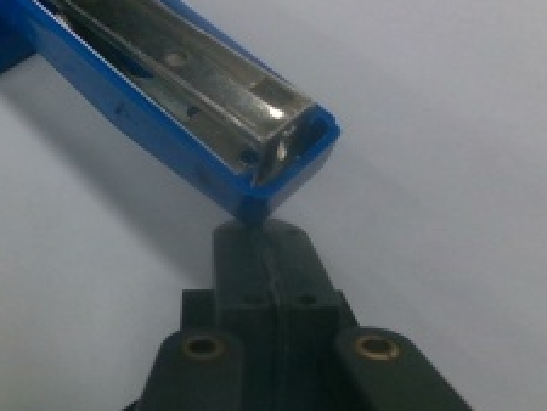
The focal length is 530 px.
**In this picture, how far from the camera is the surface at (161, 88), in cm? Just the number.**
9.5

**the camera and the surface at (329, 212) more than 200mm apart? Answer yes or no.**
no

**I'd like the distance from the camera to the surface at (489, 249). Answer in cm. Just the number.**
13.4

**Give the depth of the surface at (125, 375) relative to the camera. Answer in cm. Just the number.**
10.2

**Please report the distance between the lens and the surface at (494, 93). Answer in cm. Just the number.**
16.0

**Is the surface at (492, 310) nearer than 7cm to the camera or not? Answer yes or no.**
no

